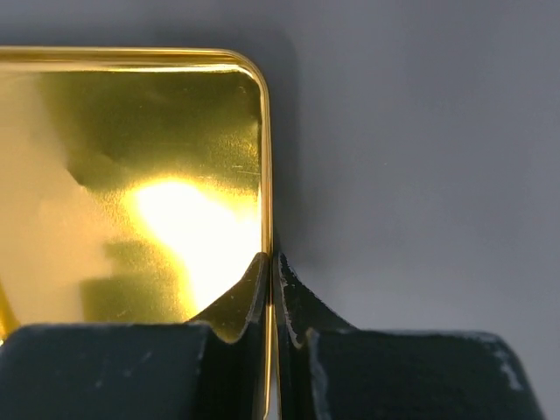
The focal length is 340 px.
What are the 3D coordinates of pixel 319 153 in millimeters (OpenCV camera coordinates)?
(15, -22, 128)

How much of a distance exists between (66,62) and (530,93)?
16.4 centimetres

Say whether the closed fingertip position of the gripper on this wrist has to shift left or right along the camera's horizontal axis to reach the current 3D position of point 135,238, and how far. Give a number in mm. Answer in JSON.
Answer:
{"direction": "left", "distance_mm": 60}

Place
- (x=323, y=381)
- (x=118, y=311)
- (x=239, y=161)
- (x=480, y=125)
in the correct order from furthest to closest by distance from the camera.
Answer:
(x=118, y=311) → (x=239, y=161) → (x=480, y=125) → (x=323, y=381)

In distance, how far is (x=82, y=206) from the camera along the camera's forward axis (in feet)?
0.484

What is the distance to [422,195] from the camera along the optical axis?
12.7 cm

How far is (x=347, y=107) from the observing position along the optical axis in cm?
12.0

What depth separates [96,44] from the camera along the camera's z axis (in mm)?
125

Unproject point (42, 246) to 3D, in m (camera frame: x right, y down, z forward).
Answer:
(-0.109, 0.015, 0.155)

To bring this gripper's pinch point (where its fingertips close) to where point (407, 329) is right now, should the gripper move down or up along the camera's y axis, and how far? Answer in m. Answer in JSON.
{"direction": "down", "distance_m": 0.032}

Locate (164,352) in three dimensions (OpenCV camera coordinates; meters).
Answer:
(-0.011, 0.013, 0.032)

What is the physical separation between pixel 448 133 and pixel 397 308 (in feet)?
0.248

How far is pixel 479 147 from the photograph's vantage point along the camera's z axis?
4.62 inches

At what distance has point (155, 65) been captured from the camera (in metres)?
0.126

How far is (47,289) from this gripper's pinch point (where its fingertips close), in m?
0.110

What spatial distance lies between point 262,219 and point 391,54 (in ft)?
0.250

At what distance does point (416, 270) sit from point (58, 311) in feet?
0.552

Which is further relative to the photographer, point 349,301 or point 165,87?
point 349,301

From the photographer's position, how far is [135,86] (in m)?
0.129

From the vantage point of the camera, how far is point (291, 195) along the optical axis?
13.6 centimetres

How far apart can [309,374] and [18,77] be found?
0.524 ft

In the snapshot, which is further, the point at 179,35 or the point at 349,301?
the point at 349,301

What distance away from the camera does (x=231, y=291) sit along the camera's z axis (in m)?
0.098

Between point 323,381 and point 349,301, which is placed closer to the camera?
point 323,381

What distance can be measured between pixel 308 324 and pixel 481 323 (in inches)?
4.23

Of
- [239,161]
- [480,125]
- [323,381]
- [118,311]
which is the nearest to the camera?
[323,381]

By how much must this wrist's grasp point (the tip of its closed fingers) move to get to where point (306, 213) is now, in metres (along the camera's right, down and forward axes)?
(0.014, -0.020, -0.011)
